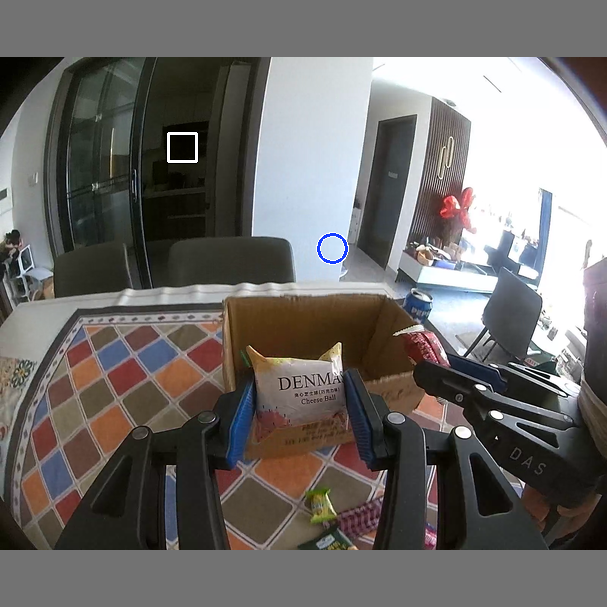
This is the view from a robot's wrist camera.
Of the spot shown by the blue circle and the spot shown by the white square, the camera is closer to the spot shown by the blue circle.
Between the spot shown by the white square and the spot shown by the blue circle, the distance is 2.76 m.
